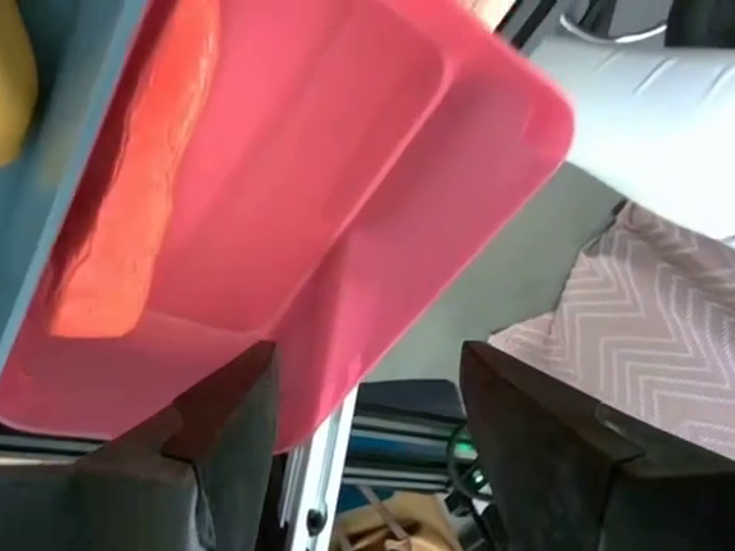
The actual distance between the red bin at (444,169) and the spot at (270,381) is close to 13.6 centimetres.
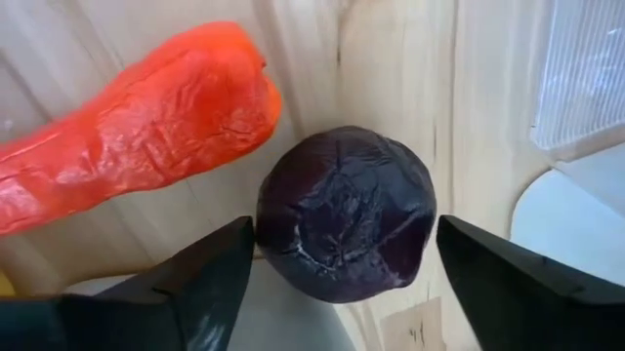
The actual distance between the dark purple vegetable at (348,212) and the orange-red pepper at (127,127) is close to 6.4 centimetres.
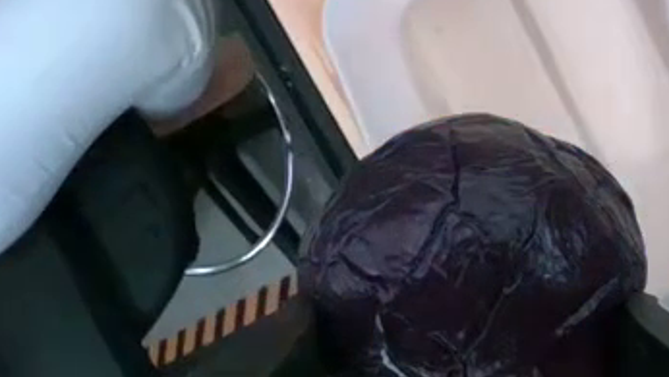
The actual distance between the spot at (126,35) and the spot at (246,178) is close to 68.0 centimetres.
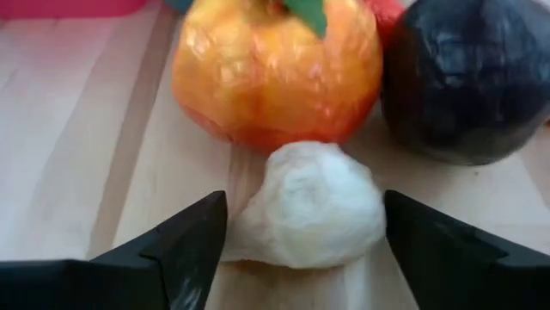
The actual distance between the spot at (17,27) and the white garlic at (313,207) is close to 24.2 centimetres.
